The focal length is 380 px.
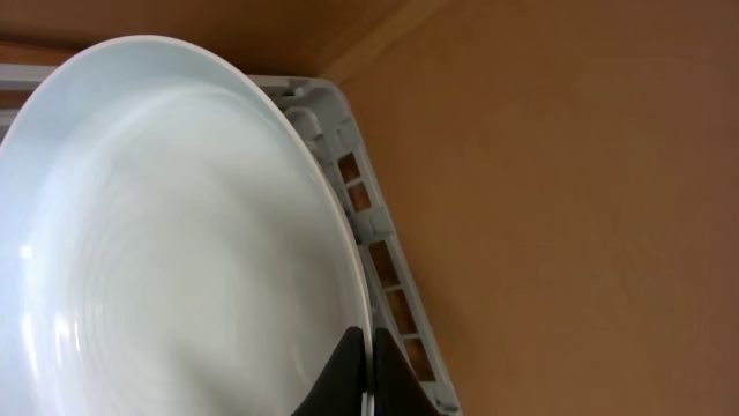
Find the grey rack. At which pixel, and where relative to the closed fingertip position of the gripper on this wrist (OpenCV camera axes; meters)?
(387,289), offset (0.023, 0.051, 0.295)

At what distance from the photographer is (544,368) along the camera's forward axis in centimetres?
35.8

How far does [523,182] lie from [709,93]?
14.1cm

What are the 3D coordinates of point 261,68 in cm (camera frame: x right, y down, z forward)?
(-12.0, -15.9, 43.2)

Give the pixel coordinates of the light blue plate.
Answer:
[174,230]

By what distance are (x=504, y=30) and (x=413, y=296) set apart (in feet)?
0.87

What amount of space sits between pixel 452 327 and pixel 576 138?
0.749ft

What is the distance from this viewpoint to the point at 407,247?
42.9 cm

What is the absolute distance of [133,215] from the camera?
15.6cm

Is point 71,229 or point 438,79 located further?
point 438,79

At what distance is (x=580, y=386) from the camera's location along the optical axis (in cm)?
34.2

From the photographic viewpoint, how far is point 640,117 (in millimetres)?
289

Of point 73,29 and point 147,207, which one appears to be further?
point 73,29

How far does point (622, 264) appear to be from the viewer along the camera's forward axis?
31.0 cm

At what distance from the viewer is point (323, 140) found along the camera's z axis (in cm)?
39.0

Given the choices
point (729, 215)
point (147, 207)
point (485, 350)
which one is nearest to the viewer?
point (147, 207)

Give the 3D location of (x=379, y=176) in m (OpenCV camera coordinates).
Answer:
(0.016, -0.036, 0.441)

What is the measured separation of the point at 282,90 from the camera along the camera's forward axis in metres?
0.34

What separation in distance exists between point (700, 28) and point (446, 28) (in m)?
0.20
